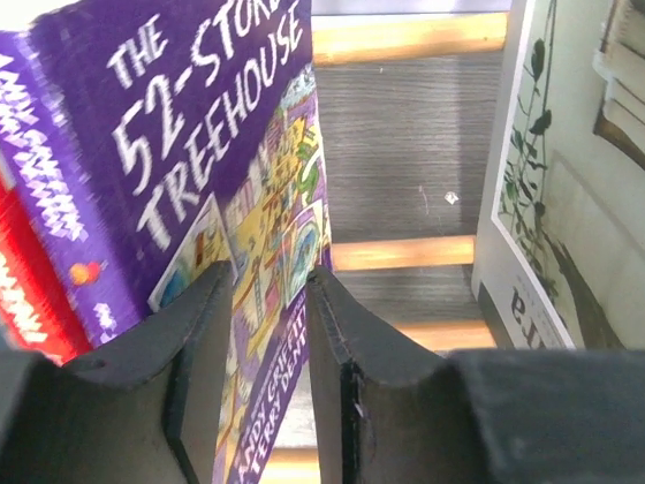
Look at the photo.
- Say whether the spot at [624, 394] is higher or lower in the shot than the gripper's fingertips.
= lower
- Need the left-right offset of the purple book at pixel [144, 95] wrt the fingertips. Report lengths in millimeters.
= left by 25
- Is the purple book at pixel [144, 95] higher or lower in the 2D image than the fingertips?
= higher
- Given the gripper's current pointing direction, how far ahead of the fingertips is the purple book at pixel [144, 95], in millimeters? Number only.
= 6
